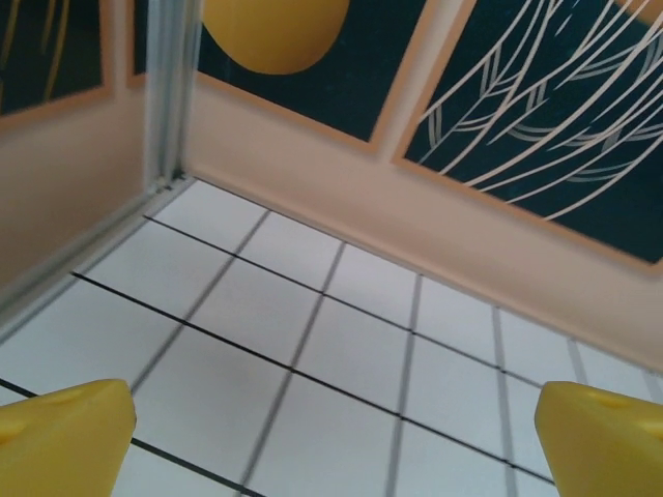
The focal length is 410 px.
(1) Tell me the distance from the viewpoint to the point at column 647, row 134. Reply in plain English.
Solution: Seen from the camera, the point at column 647, row 134 lies at a depth of 0.388 m.
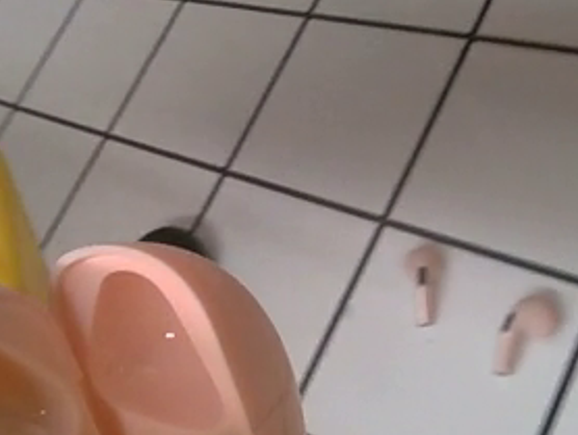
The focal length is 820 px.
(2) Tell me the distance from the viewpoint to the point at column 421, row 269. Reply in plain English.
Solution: Seen from the camera, the point at column 421, row 269 lies at a depth of 0.340 m.
